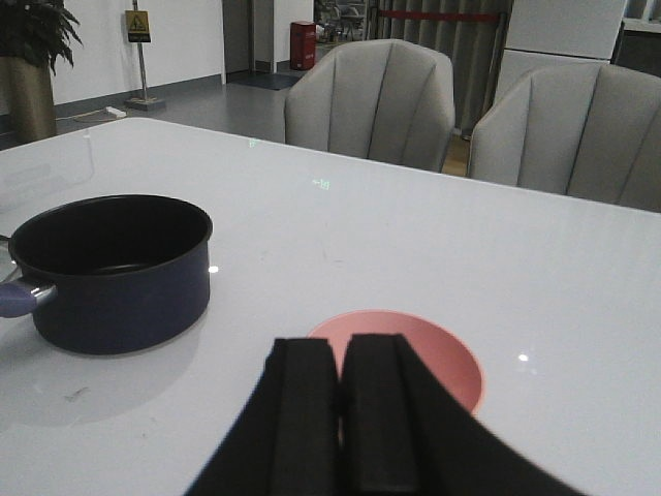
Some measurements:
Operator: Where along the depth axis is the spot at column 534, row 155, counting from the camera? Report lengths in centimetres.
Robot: 124.8
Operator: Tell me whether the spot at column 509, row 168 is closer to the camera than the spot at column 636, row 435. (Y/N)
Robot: N
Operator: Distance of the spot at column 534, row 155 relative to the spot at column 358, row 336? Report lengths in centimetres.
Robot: 126.0
